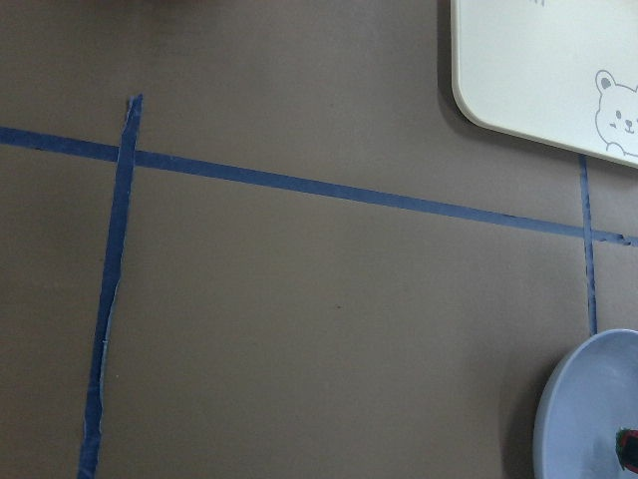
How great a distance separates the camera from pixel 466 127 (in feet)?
1.276

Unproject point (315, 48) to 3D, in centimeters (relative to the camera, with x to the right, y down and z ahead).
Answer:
(-0.3, -14.3, 34.2)

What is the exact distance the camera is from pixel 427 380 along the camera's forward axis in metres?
0.339

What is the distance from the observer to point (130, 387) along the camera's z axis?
0.857 feet

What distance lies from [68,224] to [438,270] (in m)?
0.254

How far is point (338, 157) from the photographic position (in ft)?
1.102

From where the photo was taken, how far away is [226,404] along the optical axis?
0.920 feet

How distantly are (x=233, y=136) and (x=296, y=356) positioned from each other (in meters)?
0.151

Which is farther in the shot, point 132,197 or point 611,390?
point 611,390

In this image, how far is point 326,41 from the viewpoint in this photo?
13.63 inches

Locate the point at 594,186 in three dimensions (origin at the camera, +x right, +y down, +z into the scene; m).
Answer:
(0.264, -0.054, 0.444)

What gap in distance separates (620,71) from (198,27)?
0.427 metres

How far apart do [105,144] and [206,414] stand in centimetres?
17.1

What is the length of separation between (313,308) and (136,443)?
13.1 cm

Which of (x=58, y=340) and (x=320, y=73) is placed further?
(x=320, y=73)

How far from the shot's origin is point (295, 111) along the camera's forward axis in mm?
328

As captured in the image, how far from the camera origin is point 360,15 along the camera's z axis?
362 millimetres

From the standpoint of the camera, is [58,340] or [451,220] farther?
[451,220]

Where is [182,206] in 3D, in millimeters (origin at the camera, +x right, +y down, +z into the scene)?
(-85, -22, 287)

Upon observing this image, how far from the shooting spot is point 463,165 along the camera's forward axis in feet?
1.253

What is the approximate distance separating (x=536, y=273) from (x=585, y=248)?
0.069 m

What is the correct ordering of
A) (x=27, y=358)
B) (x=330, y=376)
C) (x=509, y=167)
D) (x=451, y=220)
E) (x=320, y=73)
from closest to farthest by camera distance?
(x=27, y=358)
(x=330, y=376)
(x=320, y=73)
(x=451, y=220)
(x=509, y=167)

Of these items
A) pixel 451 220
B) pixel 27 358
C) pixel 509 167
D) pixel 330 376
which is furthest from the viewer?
pixel 509 167
